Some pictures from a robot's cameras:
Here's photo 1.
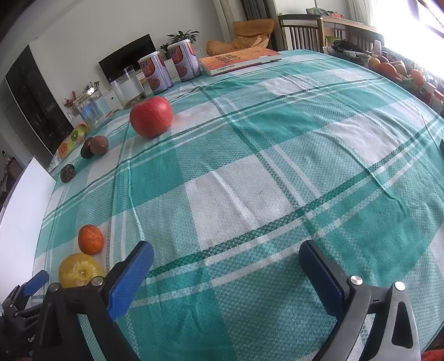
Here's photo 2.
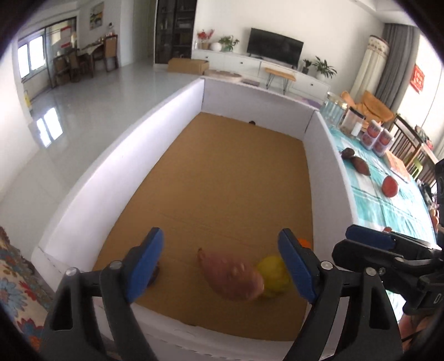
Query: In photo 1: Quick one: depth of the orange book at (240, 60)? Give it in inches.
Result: About 15.6 in
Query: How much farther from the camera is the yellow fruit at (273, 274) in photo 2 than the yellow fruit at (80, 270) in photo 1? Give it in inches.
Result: 2.1 in
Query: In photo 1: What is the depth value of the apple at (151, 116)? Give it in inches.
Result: About 9.2 in
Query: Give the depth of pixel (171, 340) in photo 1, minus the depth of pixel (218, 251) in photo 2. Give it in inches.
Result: -4.8 in
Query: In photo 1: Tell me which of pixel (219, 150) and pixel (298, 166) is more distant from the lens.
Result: Pixel (219, 150)
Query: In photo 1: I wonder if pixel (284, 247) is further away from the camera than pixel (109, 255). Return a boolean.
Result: False
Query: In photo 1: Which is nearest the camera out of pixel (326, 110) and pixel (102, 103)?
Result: Pixel (326, 110)
